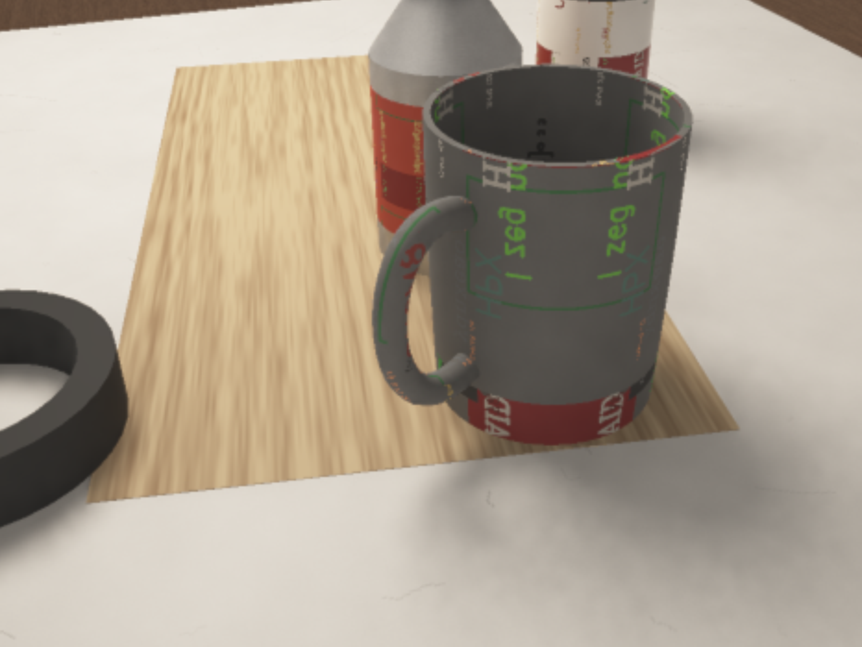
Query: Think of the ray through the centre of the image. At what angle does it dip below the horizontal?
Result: Roughly 34 deg
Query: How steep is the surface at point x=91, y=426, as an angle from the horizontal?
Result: Roughly 90 deg
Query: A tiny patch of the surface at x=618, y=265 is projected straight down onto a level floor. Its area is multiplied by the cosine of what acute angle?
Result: Roughly 89 deg
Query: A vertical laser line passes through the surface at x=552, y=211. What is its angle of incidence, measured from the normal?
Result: Roughly 90 deg
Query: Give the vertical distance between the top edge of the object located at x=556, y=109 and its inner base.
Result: Roughly 95 mm
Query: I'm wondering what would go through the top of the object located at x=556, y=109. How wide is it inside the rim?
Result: Roughly 75 mm
